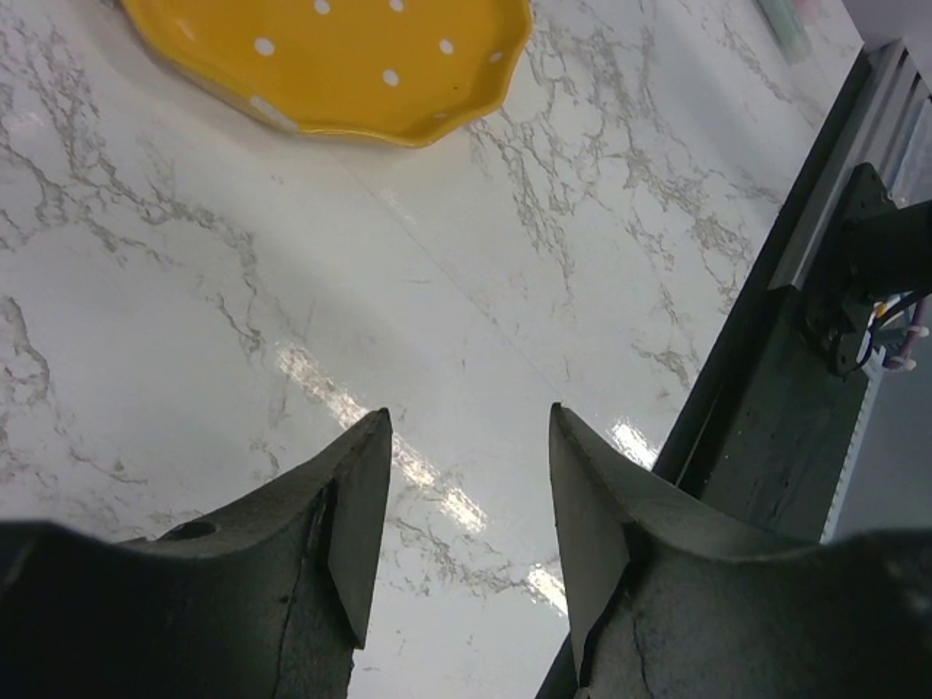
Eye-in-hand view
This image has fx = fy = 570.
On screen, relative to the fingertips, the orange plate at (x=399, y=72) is higher.
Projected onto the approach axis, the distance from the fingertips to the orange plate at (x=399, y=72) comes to 0.18 metres.
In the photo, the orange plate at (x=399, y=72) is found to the left of the gripper.
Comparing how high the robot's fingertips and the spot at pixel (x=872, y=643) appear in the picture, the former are higher.
